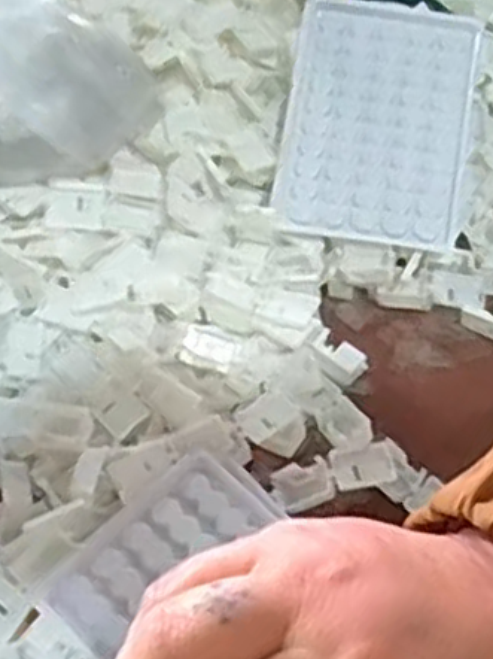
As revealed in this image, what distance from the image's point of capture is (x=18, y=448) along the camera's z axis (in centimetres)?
44.7

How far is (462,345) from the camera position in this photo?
1.587 ft

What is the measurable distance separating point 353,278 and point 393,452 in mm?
100

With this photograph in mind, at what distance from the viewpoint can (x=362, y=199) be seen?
492mm

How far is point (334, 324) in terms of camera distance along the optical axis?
49.3 cm

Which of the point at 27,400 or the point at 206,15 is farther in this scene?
the point at 206,15

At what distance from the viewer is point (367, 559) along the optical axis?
0.836 ft

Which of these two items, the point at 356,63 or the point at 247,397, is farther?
the point at 356,63

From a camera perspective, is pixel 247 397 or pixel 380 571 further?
pixel 247 397

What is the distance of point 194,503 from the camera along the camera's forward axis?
0.419m

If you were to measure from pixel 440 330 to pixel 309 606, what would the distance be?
0.271 m

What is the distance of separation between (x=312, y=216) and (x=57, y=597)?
22.1 centimetres

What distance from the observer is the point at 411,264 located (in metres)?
0.486

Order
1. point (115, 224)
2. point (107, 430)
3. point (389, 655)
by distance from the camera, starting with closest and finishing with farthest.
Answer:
1. point (389, 655)
2. point (107, 430)
3. point (115, 224)

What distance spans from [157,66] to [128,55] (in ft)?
0.065

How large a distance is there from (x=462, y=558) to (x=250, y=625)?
71 millimetres

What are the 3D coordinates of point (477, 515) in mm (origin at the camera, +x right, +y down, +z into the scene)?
(67, 54, 277)

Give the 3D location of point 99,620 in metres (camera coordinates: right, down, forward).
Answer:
(-0.058, 0.116, 0.391)

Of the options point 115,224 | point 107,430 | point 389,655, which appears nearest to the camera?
point 389,655

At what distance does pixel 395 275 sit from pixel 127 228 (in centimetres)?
13.7

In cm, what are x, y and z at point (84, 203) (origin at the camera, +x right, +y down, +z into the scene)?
(-7.9, -6.2, 48.9)

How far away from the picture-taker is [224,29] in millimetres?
521

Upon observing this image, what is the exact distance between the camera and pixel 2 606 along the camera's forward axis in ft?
1.334
